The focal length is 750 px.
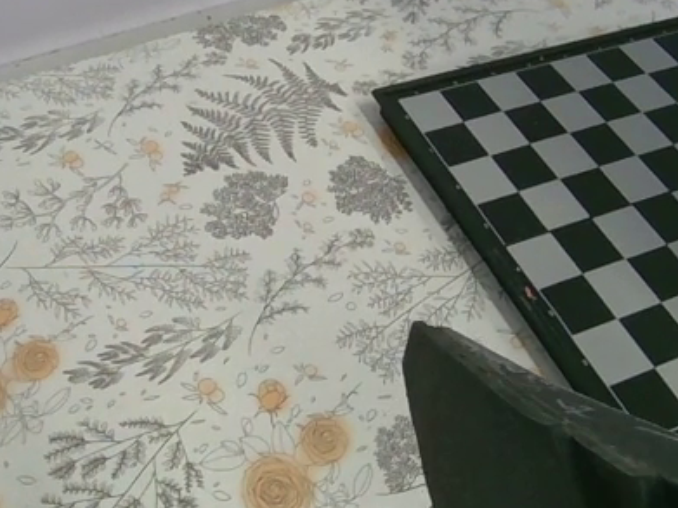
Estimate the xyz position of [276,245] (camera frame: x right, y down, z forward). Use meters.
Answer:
(-0.044, -0.006, 0.507)

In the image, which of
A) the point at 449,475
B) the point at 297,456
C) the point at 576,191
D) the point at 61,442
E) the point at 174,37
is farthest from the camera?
the point at 174,37

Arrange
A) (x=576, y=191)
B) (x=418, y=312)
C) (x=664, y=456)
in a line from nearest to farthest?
(x=664, y=456) → (x=418, y=312) → (x=576, y=191)

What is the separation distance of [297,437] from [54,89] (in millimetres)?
326

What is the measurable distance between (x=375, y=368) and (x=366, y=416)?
33 mm

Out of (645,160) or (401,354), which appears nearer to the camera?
(401,354)

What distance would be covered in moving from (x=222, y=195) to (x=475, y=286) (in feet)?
0.599

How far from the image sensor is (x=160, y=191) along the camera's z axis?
51.3 cm

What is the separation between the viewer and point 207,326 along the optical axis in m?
0.460

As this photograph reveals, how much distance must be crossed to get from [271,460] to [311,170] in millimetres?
221

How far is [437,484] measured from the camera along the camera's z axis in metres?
0.132

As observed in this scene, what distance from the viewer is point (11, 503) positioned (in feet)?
1.229

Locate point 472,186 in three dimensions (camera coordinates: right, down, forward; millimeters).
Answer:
(90, -47, 545)

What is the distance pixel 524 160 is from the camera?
56.9cm

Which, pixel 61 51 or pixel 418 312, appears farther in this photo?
pixel 61 51

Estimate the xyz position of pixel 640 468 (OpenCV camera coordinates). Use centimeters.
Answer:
(2.9, 2.1, 8.0)

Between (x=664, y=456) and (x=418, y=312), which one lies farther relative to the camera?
(x=418, y=312)

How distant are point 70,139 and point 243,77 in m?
0.151

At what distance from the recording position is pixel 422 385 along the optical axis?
0.141 metres

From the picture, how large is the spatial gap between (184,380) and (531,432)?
0.362 metres

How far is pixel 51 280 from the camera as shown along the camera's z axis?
0.455 m

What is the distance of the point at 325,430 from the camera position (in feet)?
1.438

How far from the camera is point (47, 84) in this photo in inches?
21.64
